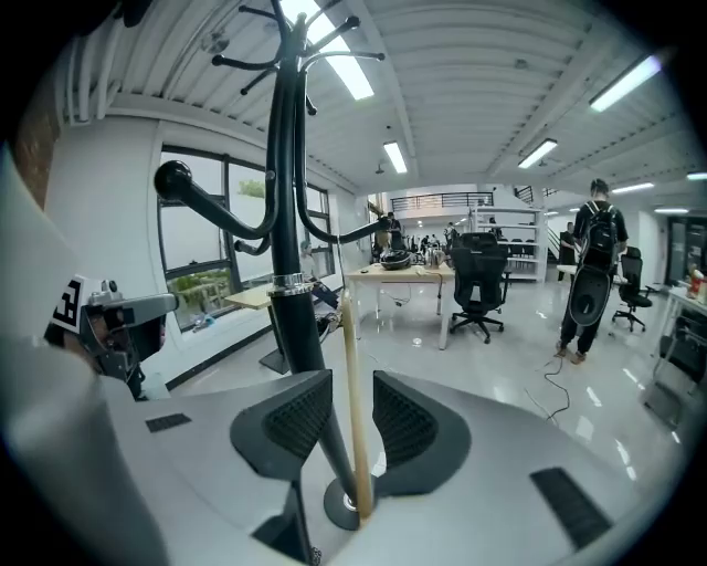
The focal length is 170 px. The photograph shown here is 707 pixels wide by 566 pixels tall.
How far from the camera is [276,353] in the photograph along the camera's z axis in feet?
5.40

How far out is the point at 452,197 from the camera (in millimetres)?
3654

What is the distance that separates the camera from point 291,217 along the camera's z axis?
0.17m

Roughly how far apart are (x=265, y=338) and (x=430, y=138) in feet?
13.10

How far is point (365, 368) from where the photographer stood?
1.37 m

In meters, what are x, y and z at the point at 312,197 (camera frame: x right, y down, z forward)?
(-0.903, -1.886, 3.253)

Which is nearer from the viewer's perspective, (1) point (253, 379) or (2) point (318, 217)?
(1) point (253, 379)

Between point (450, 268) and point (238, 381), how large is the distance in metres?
2.34

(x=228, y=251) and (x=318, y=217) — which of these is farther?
(x=318, y=217)

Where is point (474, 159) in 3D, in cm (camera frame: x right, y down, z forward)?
(246.4, -258.8, 248.5)

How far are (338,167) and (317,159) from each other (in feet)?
1.78

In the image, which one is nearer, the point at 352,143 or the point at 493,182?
the point at 352,143

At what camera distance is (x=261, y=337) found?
206.2cm

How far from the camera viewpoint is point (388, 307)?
2623 mm

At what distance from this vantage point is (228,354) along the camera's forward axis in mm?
1646

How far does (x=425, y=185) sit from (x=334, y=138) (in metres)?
2.46

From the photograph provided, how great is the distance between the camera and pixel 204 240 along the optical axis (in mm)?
1598
